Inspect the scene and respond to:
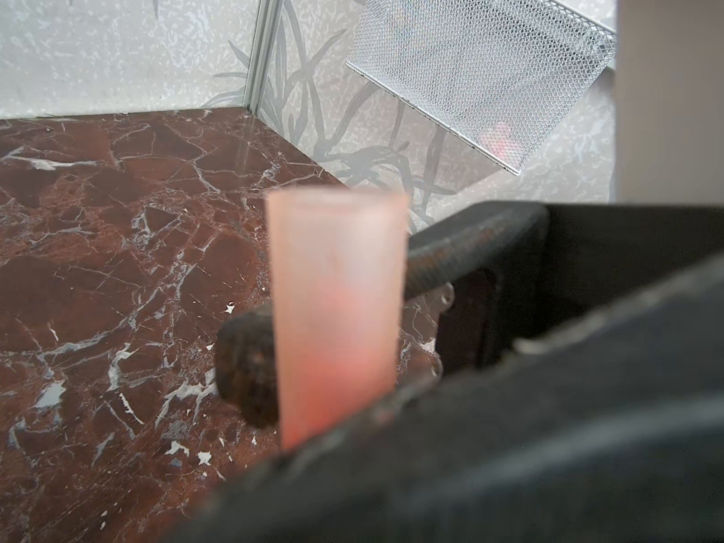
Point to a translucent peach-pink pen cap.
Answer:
[334,301]

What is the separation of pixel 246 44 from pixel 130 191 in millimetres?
482

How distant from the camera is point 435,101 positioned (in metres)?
0.550

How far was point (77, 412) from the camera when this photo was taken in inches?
8.48

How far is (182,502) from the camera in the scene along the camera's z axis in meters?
0.213

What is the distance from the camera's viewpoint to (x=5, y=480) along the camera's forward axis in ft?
0.582

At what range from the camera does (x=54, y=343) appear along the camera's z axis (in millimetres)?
236

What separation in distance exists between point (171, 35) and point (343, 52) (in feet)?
1.080

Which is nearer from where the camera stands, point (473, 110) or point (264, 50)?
point (473, 110)

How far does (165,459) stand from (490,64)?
0.656 m

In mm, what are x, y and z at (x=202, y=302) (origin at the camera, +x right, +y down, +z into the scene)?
(-179, 32, 324)

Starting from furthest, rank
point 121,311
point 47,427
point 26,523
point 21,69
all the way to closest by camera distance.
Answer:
1. point 21,69
2. point 121,311
3. point 47,427
4. point 26,523

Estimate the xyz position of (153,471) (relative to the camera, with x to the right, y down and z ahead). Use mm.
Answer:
(-157, 140, 215)

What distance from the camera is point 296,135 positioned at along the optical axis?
757mm

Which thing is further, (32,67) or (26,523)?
(32,67)

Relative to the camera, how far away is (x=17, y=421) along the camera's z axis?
0.196 meters

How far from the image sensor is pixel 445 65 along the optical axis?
21.77 inches

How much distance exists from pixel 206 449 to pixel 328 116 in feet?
2.181
